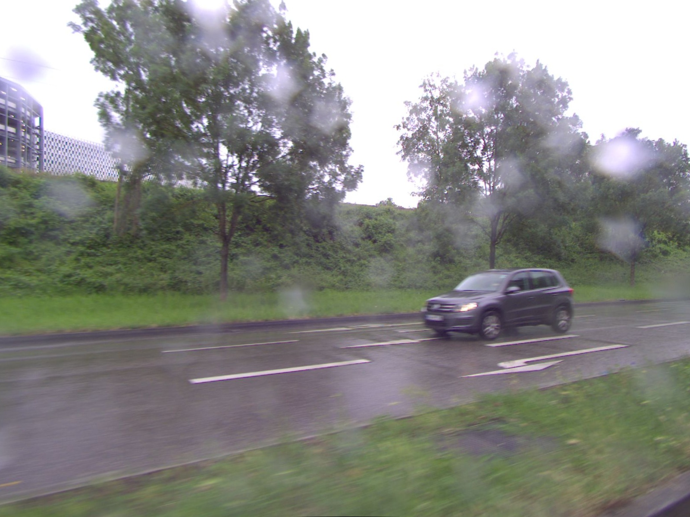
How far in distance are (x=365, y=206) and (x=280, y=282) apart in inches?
535

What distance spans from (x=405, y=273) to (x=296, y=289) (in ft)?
25.4

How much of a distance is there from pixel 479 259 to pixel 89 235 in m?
24.0

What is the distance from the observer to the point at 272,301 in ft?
52.4

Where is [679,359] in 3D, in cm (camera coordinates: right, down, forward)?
(426, 123, 536)

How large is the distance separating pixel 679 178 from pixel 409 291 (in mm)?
21208

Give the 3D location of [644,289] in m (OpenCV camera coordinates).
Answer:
(17.61, 1.77, 24.79)

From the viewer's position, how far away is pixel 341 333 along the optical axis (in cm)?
1447

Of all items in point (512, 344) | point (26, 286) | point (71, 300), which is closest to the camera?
point (512, 344)

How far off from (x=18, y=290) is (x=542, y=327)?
1714 cm

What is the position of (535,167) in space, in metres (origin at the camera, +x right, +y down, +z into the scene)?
(8.57, -3.93, 19.05)

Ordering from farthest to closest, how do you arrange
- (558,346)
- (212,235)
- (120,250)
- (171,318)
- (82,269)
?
(212,235) → (120,250) → (82,269) → (171,318) → (558,346)

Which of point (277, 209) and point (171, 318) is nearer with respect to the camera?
point (171, 318)

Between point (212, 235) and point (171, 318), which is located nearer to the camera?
point (171, 318)

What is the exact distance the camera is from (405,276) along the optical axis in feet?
79.8

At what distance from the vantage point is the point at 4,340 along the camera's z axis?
31.1 feet

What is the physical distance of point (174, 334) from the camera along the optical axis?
11.5 meters

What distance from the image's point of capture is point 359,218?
31428 mm

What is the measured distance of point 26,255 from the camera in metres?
18.3

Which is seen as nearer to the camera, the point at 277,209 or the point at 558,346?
the point at 558,346

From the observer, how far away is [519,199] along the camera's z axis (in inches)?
800

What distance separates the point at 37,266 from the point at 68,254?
129 cm

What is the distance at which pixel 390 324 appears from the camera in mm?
15531
